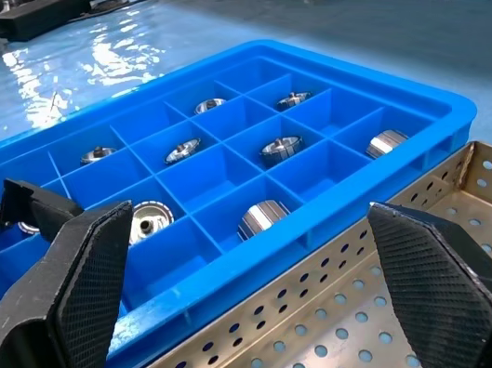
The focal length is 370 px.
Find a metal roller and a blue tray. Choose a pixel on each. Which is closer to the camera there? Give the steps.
Metal roller: pixel (266, 213), depth ≈ 20.7 cm
Blue tray: pixel (171, 291), depth ≈ 15.3 cm
Comparison: 15.3 < 20.7
Closer: blue tray
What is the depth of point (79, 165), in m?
0.309
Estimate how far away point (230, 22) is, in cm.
61.9
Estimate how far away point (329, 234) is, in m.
0.179
